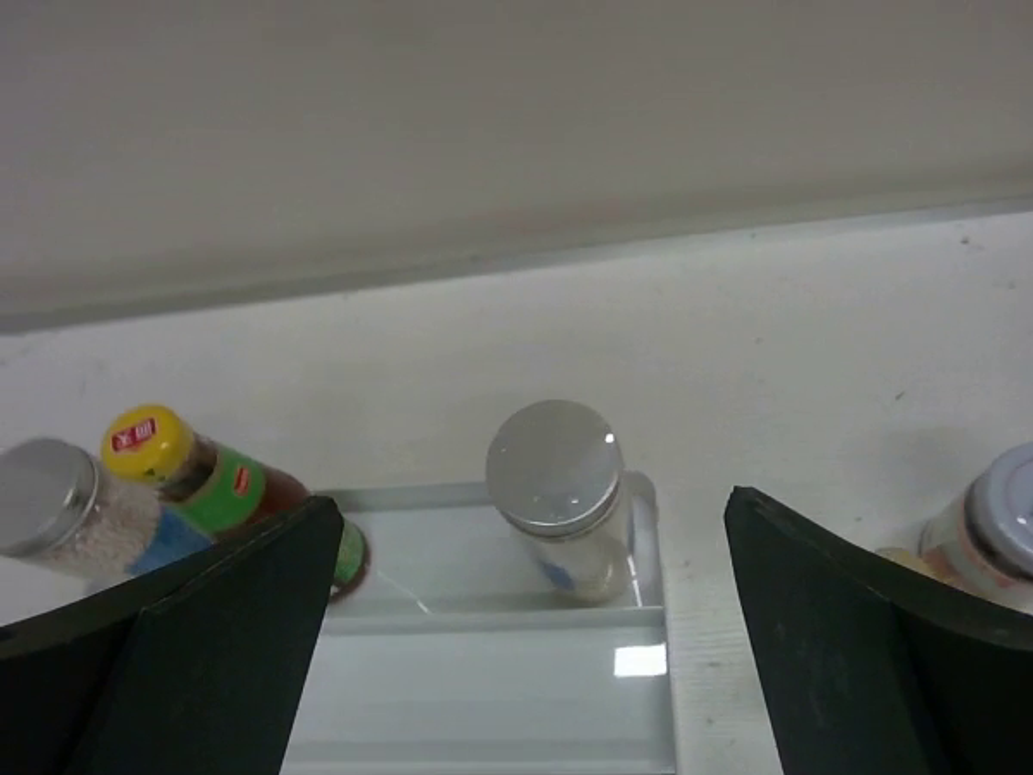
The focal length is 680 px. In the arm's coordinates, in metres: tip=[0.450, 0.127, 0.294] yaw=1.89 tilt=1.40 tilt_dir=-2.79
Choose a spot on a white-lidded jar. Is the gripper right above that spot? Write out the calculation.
White-lidded jar: at (1032, 517)
Where the gripper would land: (628, 692)
Error right in the image ≈ 0.189 m
Error up in the image ≈ 0.053 m
Image right, in the arm's axes = (cos(yaw), sin(yaw)) = (cos(1.89), sin(1.89)) = (-0.314, 0.949)
Image up, in the arm's axes = (-sin(yaw), cos(yaw)) = (-0.949, -0.314)
Move = error right · image right + error up · image up = 0.189 · (-0.314, 0.949) + 0.053 · (-0.949, -0.314) = (-0.110, 0.163) m
New position = tip + move = (0.450, 0.127) + (-0.110, 0.163) = (0.340, 0.290) m
Length of the move = √((-0.110)² + 0.163²) = 0.197 m
Lined up (within 0.02 m)? 0.197 ≥ 0.02, so no
